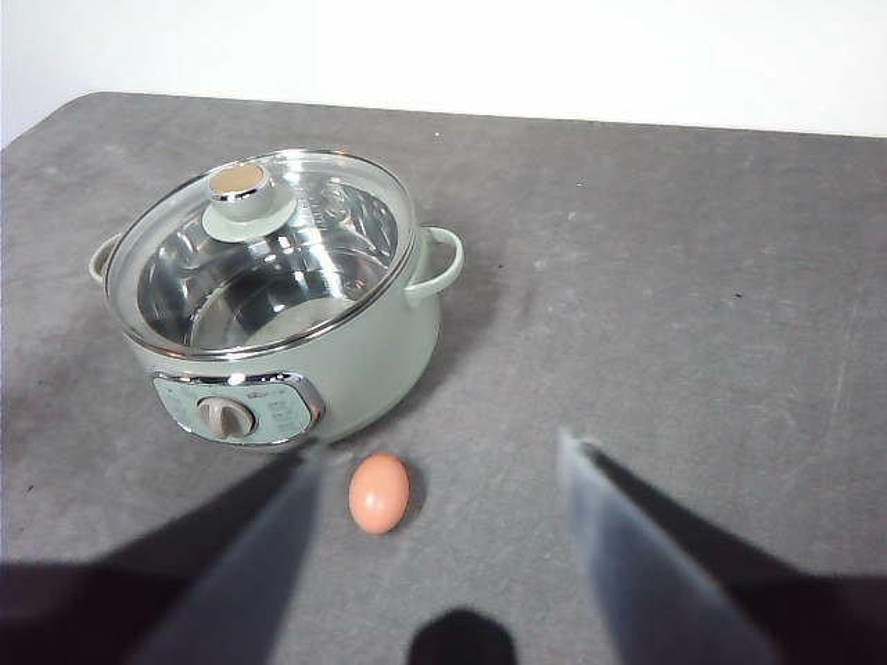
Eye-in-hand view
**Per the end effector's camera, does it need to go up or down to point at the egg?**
down

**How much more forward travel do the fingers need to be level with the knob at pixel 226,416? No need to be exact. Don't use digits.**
twenty-six centimetres

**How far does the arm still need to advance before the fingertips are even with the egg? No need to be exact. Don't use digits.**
twenty-six centimetres

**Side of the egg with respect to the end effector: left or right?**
left

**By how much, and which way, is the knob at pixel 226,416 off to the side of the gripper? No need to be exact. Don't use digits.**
left sixteen centimetres

